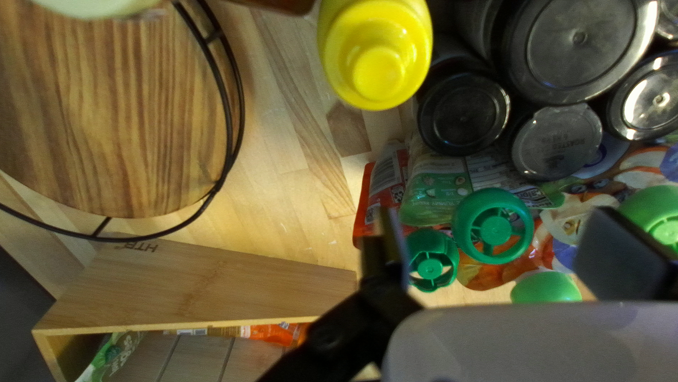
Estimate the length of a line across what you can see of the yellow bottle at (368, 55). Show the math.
Real span ≈ 4.1 cm
Opposite edges: (319, 55), (430, 55)
Span in pixels = 430 − 319 = 111 px
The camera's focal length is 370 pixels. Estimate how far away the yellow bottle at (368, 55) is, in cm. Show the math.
Depth = focal length × real span / span in pixels = 370 × 4.1 / 111 = 13.7 cm
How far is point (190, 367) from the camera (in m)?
0.401
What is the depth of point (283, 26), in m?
0.261
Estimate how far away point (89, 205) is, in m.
0.327
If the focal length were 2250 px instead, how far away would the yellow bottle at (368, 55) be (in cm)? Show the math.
Depth = focal length × real span / span in pixels = 2250 × 4.1 / 111 = 83.1 cm
